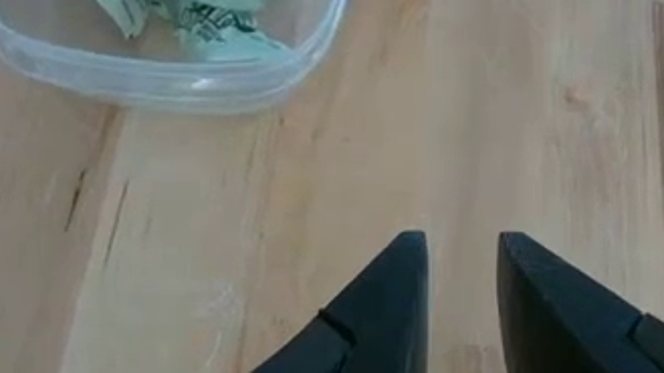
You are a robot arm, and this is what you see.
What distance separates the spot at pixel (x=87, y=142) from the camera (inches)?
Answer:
8.0 inches
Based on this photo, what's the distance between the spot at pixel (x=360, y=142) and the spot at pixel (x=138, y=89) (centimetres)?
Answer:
7.4 centimetres
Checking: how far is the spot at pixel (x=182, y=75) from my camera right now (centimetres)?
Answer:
15.9 centimetres
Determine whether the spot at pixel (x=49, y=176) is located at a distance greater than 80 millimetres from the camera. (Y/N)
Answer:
Y
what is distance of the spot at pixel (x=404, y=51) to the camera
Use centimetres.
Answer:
22.1 centimetres
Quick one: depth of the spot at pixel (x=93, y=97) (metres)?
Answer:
0.207 metres
